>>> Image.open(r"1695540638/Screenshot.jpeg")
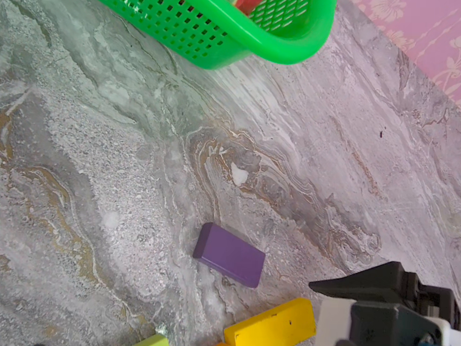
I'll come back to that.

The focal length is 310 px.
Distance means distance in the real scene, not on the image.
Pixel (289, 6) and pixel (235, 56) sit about 2.6 in from each other.
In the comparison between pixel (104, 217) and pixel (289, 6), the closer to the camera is pixel (104, 217).
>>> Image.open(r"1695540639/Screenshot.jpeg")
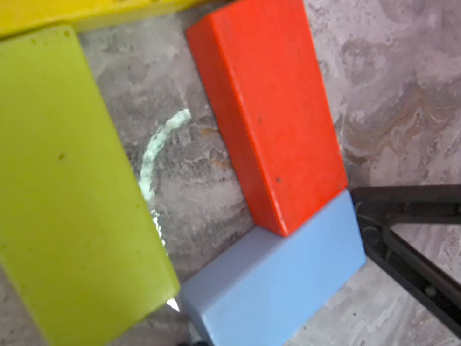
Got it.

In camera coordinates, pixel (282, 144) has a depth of 3.5 in.
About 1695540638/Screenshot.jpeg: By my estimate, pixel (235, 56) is 10.1 in from the camera.
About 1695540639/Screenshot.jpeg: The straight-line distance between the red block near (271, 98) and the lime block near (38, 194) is 2.3 in.
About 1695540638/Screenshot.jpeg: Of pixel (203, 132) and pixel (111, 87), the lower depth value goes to pixel (111, 87).
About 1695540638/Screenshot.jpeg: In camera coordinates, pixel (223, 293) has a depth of 10.4 in.
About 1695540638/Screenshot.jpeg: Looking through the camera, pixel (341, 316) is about 6.6 in away.
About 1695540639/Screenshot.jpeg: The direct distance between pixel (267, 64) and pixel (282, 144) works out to 0.8 in.
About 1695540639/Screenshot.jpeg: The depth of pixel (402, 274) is 4.3 in.
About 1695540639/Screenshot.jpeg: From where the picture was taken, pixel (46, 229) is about 2.2 in away.
